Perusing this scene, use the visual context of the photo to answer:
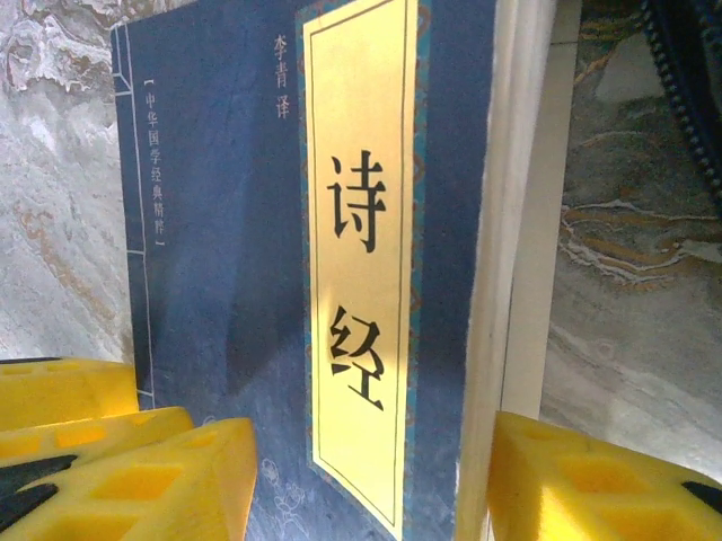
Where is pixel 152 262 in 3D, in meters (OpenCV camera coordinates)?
(-0.068, -0.003, 0.141)

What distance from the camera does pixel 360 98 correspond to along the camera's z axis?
0.247ft

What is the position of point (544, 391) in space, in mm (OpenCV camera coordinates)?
(43, 28, 103)

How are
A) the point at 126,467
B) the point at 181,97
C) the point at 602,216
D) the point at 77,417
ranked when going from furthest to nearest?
the point at 77,417, the point at 181,97, the point at 602,216, the point at 126,467

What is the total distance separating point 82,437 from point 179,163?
0.07 metres

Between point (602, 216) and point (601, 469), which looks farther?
point (602, 216)

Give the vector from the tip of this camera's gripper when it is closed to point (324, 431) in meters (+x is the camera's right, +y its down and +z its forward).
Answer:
(-0.010, 0.000, 0.004)

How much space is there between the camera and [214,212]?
11.7cm

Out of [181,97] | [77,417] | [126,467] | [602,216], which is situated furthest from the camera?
[77,417]

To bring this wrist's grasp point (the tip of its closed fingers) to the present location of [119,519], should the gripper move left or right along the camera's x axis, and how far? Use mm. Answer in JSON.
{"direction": "left", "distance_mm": 34}

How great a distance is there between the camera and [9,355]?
20.7cm

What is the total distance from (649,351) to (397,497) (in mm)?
60

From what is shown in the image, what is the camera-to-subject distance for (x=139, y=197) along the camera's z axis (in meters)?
0.14

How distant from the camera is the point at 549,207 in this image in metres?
0.10

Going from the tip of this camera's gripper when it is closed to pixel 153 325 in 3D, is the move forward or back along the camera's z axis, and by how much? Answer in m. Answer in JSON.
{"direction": "forward", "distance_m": 0.054}

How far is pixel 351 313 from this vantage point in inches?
3.35

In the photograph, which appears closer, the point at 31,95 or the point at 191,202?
the point at 191,202

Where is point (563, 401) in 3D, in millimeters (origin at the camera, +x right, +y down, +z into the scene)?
(46, 30, 101)

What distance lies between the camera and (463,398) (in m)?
0.07

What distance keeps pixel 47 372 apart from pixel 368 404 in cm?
12.0

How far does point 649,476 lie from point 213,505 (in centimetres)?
6.7

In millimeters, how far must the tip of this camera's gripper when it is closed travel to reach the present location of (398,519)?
16

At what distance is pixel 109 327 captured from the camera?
170 mm

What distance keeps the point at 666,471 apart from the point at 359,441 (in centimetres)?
5.2

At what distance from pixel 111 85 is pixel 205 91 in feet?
0.20

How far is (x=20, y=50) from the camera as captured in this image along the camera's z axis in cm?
16.6

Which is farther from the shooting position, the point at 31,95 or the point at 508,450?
the point at 31,95
